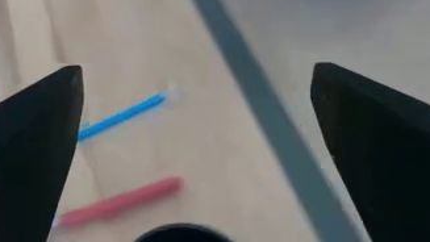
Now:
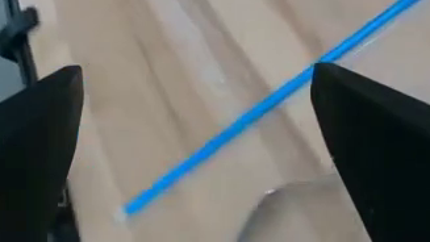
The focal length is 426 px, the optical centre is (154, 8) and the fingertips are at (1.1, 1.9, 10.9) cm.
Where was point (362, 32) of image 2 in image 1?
[111, 119]
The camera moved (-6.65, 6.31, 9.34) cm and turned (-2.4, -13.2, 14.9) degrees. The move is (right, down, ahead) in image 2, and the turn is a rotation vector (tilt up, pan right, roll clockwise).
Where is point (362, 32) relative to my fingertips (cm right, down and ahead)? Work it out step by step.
Match in image 1: (111, 119)
Lens distortion: small
Corrected for the turn = (111, 119) rotated by (2.4, 13.2, -14.9) degrees = (236, 96)
Shift in x = 236 − 362 = -126 px
Pixels from centre = 236 − 154 = 82 px
Depth = (focal length × move right − pixels from centre × move ahead) ÷ shift = (426 × (-6.65) − 82 × 9.34) ÷ (-126) = (-2832.9 − 765.88) ÷ (-126) = -3598.78 ÷ (-126) = 28.6 cm
Right of the camera = (x − centre x) × depth ÷ focal length = (362 − 154) × 28.6 ÷ 426 = 14.0 cm
Down from the camera = (y − centre y) × depth ÷ focal length = (32 − 8) × 28.6 ÷ 426 = 1.6 cm
Offset = (right, down, depth) − fingertips = (14.0, 1.6, 28.6) − (1.1, 1.9, 10.9) = (12.9, -0.3, 17.7) cm
Between the fingers? no
